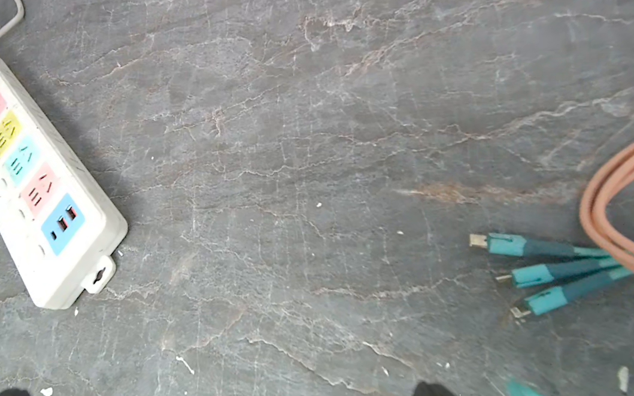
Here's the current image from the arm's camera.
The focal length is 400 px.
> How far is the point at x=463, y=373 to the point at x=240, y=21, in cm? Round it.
26
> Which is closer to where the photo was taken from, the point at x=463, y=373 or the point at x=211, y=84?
point at x=463, y=373
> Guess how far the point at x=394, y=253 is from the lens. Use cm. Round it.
23
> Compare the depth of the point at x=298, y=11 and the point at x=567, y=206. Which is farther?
point at x=298, y=11
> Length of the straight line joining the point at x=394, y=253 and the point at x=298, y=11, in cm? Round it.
18
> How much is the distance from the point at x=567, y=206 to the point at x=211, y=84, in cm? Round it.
22
